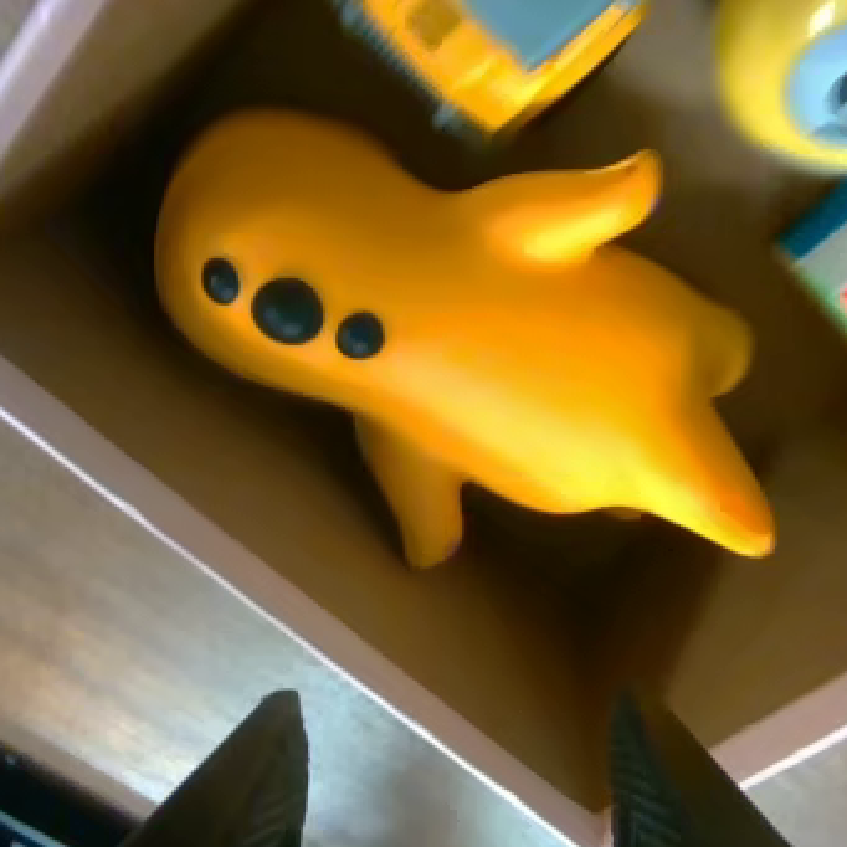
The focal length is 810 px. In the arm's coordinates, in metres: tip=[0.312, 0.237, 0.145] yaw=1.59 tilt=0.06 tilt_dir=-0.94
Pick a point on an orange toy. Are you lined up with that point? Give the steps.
Orange toy: at (527, 363)
Spot straight below the gripper: (458, 412)
Gap right in the image ≈ 0.014 m
Gap up in the image ≈ 0.012 m
Image right, in the arm's axes = (cos(yaw), sin(yaw)) = (cos(1.59), sin(1.59)) = (-0.019, 1.000)
Image up, in the arm's axes = (-sin(yaw), cos(yaw)) = (-1.000, -0.019)
Move = gap right · image right + gap up · image up = 0.014 · (-0.019, 1.000) + 0.012 · (-1.000, -0.019) = (-0.012, 0.014) m
Goal = tip + move = (0.312, 0.237) + (-0.012, 0.014) = (0.300, 0.251) m
Length of the move = √((-0.012)² + 0.014²) = 0.018 m
Lined up (within 0.02 m)? 0.018 < 0.02, so yes
